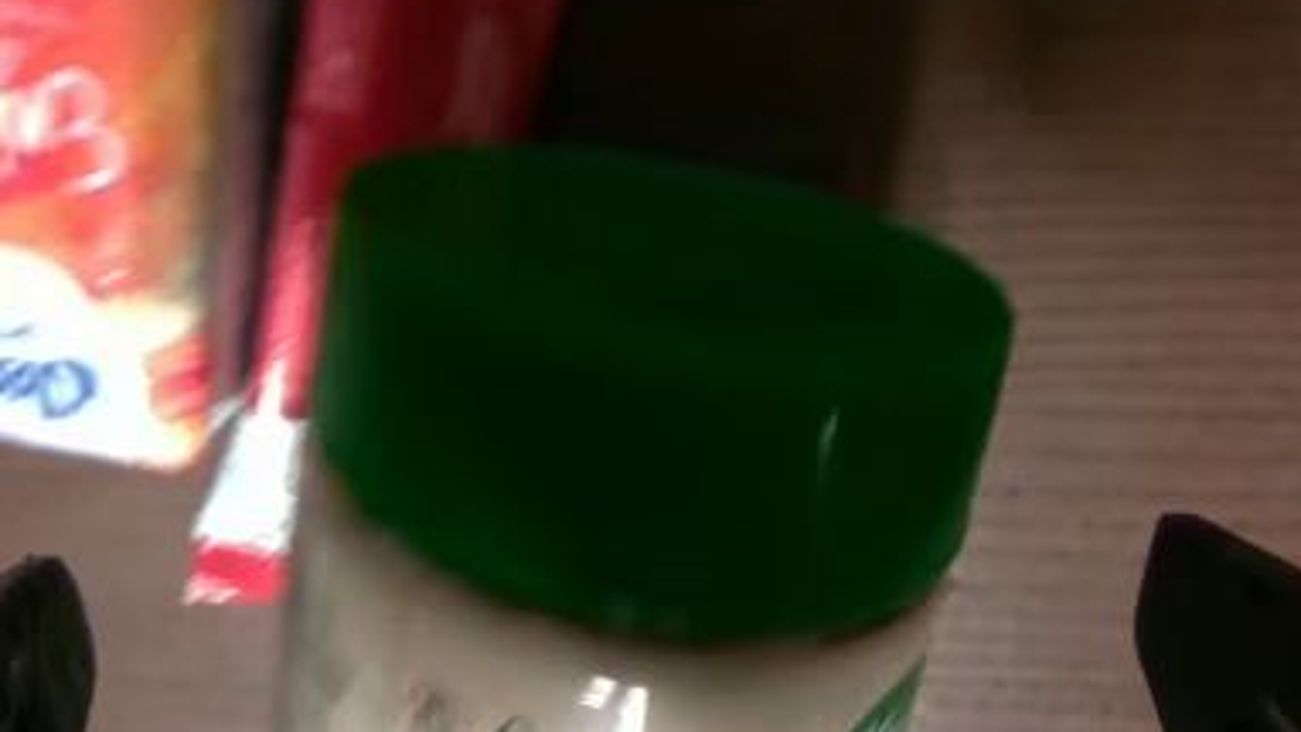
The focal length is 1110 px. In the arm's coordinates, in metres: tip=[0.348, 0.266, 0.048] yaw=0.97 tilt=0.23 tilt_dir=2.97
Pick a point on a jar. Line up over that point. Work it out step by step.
Jar: pixel (655, 389)
Spot straight below the gripper: (586, 638)
Gap right in the image ≈ 0.006 m
Gap up in the image ≈ 0.026 m
Image right, in the arm's axes = (cos(yaw), sin(yaw)) = (cos(0.97), sin(0.97)) = (0.565, 0.825)
Image up, in the arm's axes = (-sin(yaw), cos(yaw)) = (-0.825, 0.565)
Move = gap right × image right + gap up × image up = 0.006 × (0.565, 0.825) + 0.026 × (-0.825, 0.565) = (-0.018, 0.020) m
Target = tip + move = (0.348, 0.266) + (-0.018, 0.020) = (0.330, 0.286) m
Length of the move = √((-0.018)² + 0.020²) = 0.027 m
Lined up before moving (within 0.02 m)? 0.027 ≥ 0.02, so no
